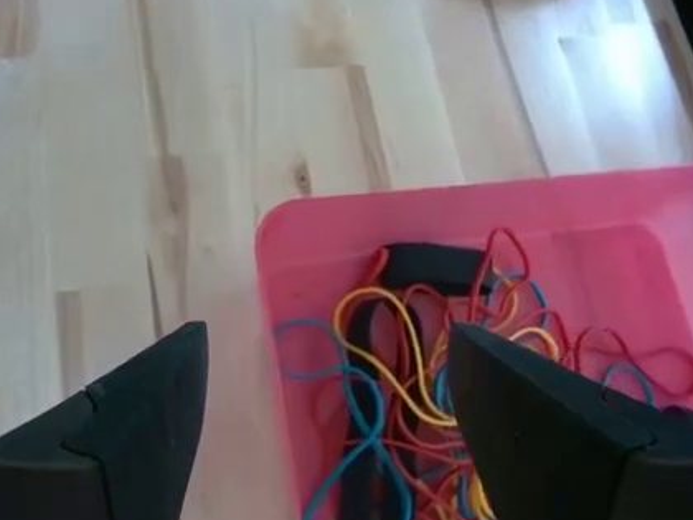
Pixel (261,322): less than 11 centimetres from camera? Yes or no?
No
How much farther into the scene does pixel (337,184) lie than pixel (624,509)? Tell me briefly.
by 23 centimetres
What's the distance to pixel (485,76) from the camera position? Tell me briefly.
It's 34 centimetres away.
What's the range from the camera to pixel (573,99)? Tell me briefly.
Around 35 centimetres.
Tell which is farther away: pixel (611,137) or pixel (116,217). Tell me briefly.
I'd go with pixel (611,137).
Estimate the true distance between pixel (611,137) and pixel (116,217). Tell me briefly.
Estimated: 30 centimetres.
